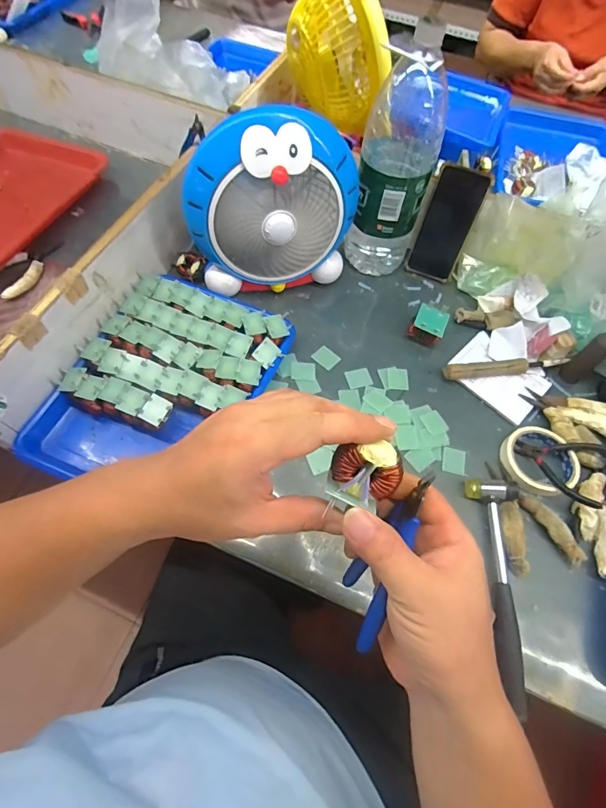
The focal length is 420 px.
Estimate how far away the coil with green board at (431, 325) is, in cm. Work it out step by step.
Edge pixels: (435, 307), (420, 344)
Real span across the view ≈ 6.1 cm
Span in pixels = √((435 − 420)² + (344 − 307)²) = 40 px
Distance = focal length × real span / span in pixels = 420 × 6.1 / 40 = 64.0 cm
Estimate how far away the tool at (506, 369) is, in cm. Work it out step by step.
Edge pixels: (442, 370), (568, 361)
Real span across the view ≈ 18.7 cm
Span in pixels = √((568 − 442)² + (370 − 361)²) = 126 px
Distance = focal length × real span / span in pixels = 420 × 18.7 / 126 = 62.3 cm
